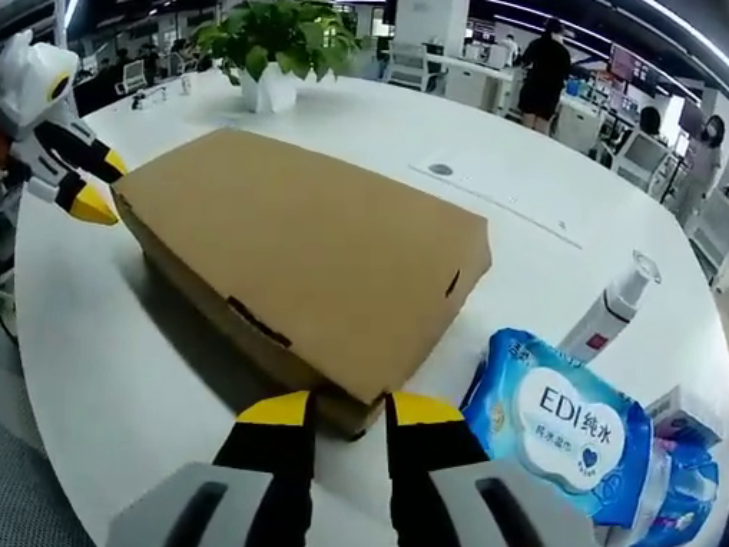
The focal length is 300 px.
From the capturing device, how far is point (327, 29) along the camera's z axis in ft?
1.64

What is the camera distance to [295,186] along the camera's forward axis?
0.662ft

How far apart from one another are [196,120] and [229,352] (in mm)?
659

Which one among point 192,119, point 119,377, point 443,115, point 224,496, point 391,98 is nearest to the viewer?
point 224,496

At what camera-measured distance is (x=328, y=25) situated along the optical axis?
50.1 centimetres

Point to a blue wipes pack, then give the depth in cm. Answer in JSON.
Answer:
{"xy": [562, 424], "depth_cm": 14.7}

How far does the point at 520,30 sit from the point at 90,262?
6660 mm

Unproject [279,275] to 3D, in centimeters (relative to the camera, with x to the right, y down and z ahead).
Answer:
(-4.1, 0.1, 14.1)

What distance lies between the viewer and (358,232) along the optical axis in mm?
169

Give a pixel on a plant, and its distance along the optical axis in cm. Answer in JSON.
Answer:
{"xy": [278, 45], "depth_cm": 47.4}

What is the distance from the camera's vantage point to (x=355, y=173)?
21.9 centimetres

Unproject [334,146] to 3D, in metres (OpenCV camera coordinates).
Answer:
(-0.050, -0.216, 0.481)

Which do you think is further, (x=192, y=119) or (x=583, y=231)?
(x=192, y=119)

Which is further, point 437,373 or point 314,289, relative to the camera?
point 437,373

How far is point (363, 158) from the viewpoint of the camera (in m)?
0.46

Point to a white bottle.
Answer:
[612, 301]

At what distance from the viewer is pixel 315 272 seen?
0.14m

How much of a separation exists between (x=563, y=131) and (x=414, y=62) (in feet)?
5.57

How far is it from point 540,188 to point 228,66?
73.1cm

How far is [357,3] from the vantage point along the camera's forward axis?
4322 millimetres
